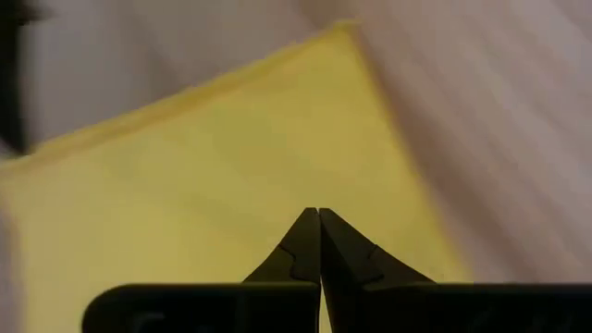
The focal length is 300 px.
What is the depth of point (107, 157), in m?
0.24
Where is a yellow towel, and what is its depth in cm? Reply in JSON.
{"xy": [161, 197], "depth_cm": 22.3}
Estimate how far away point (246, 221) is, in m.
0.21
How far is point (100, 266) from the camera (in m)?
0.22
